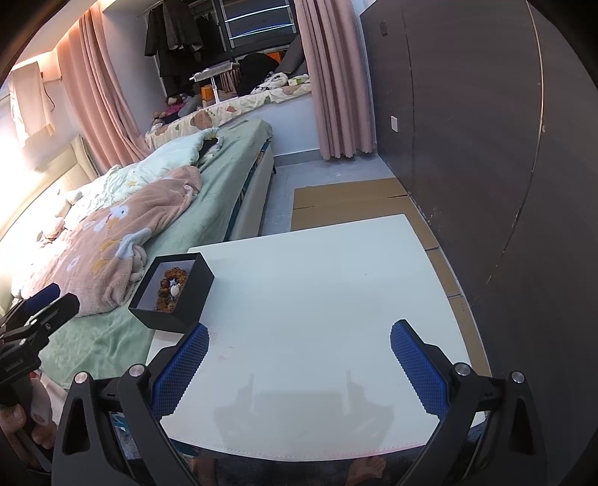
(1) Verify: the surface at [156, 227] has smaller depth from the camera than the surface at [348, 187].
Solution: Yes.
(2) Verify: the surface at [434, 382] has smaller depth from the camera than the surface at [316, 435].
Solution: Yes.
(3) Tell me the distance between the surface at [348, 187] and the surface at [209, 383]. A rough figure will do. Say it as you would aloud.
Solution: One thousand three hundred fifty-one millimetres.
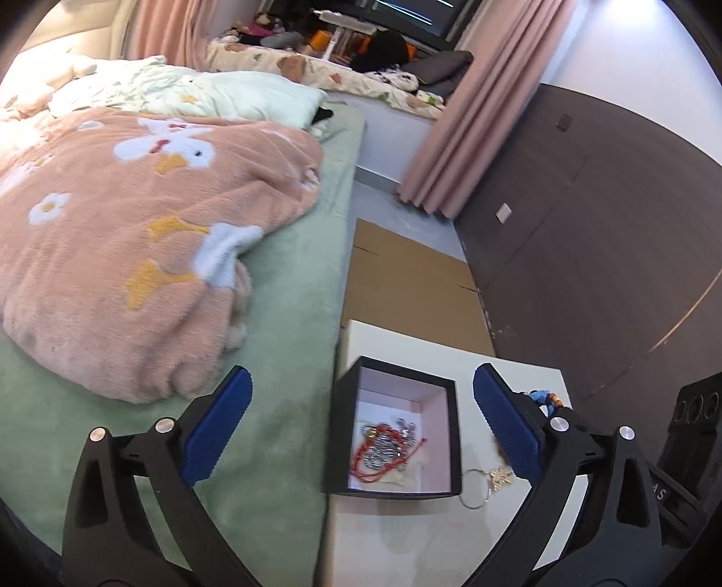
(4) Verify: the surface at [153, 116] has smaller depth from the camera than the surface at [420, 91].
Solution: Yes.
(5) Verify: the surface at [562, 360] has smaller depth from the camera than the surface at [481, 116].
Solution: Yes.
(6) Tell me the distance between the surface at [558, 418] and the surface at [562, 360]. A rough figure will do. Say it as you would aloud.
Solution: Nine hundred fifty-two millimetres.
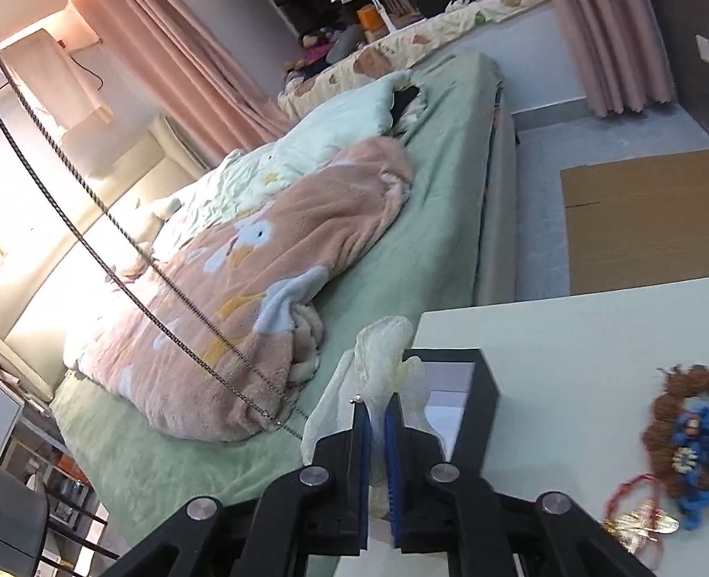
(7) Verify: the surface at [632, 264] has smaller depth from the camera than the surface at [513, 384].
Solution: No.
(8) Verify: the surface at [198, 474] has smaller depth from the camera than the surface at [289, 225].
Solution: Yes.
(9) Tell me the distance between the surface at [289, 225] and the surface at [632, 264]. A rough figure will do. Say it as you would aloud.
Solution: Eight hundred fourteen millimetres.
